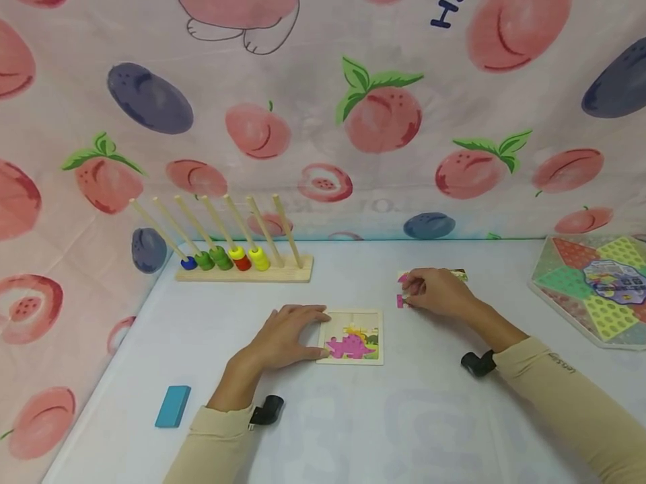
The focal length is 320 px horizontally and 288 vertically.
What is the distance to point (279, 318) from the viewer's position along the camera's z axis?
1.717ft

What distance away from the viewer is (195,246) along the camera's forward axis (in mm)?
656

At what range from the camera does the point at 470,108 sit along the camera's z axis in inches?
16.26

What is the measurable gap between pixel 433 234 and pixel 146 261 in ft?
1.894

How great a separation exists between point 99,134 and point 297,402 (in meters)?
0.547

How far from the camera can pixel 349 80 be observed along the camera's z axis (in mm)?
402

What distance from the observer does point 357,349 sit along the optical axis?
53.2 centimetres

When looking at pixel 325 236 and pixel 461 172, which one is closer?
pixel 461 172

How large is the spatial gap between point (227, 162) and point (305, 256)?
0.832ft

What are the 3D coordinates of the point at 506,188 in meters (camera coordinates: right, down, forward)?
(0.313, -0.101, 0.525)

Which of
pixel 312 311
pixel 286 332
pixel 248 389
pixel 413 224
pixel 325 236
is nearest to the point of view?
pixel 248 389

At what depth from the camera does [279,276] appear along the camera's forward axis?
2.153 ft

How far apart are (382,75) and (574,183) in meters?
0.385

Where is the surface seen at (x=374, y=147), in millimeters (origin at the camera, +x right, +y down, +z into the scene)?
(78, -157, 481)

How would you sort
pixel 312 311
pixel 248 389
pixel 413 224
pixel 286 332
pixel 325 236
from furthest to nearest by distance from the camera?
pixel 325 236, pixel 413 224, pixel 312 311, pixel 286 332, pixel 248 389

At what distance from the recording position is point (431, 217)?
1.998ft

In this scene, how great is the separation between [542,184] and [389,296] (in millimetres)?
338

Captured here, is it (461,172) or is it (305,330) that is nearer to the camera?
(461,172)

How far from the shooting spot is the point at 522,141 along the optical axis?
429 millimetres

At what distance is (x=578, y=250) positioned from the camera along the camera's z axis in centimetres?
59.0

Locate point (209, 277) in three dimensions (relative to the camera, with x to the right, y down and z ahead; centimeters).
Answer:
(-23.0, 8.0, 68.3)

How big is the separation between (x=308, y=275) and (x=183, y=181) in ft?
0.965

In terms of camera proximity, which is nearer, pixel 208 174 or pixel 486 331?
pixel 486 331
